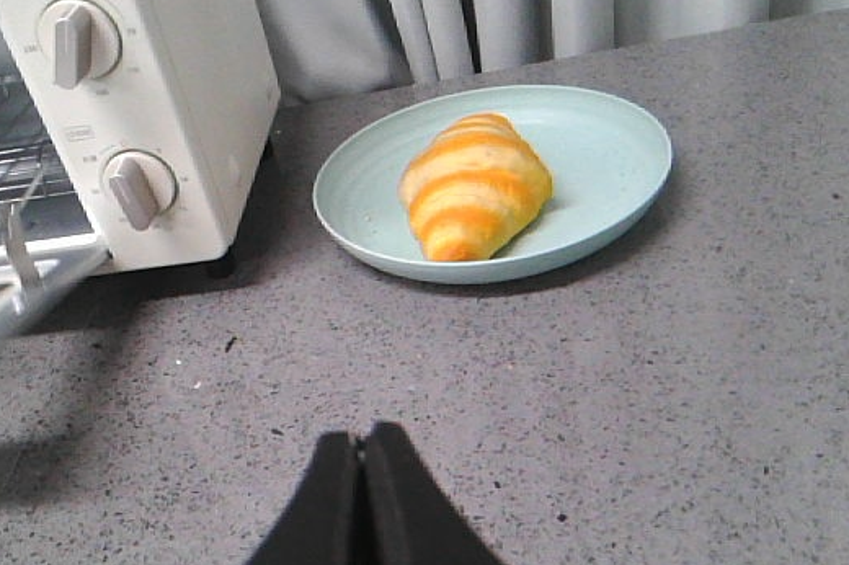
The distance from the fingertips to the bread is 30.7 centimeters.
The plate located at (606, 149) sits 39.6 centimeters from the gripper's fingertips.
